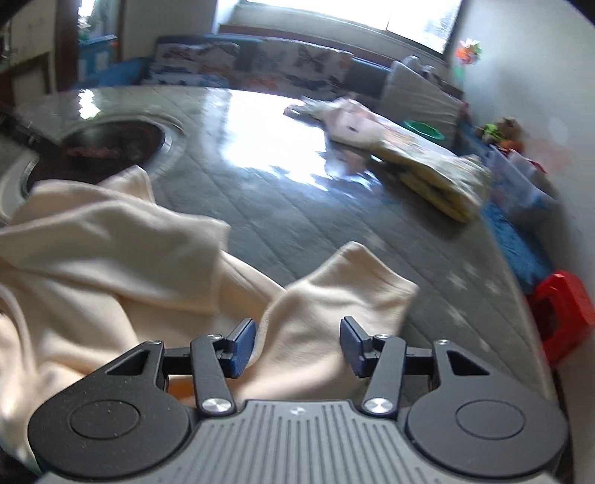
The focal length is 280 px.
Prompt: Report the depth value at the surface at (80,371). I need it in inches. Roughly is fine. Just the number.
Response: 4

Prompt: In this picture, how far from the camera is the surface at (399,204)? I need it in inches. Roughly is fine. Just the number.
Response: 13

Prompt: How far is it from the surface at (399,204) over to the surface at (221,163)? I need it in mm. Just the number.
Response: 226

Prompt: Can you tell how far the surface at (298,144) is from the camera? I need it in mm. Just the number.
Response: 383

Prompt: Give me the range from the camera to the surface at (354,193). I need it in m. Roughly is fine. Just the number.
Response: 0.32

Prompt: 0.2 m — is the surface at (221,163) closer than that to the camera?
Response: no

